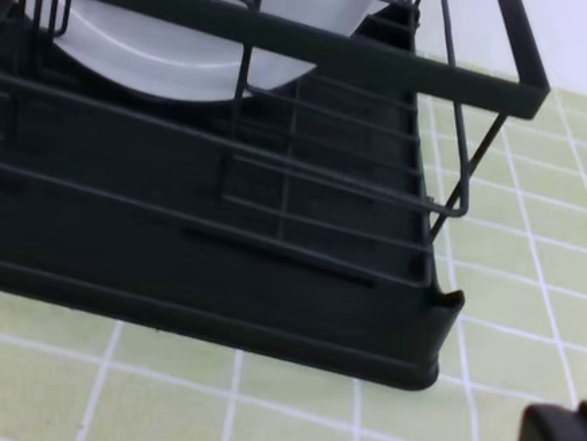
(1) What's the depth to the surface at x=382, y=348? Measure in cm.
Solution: 33.0 cm
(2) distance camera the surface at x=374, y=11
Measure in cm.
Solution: 53.6 cm
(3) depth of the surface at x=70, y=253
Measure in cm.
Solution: 31.9 cm
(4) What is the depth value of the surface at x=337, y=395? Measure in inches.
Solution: 12.5 in
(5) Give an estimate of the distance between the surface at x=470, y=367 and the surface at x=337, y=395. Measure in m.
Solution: 0.070 m
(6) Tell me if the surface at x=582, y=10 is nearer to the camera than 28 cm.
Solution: No
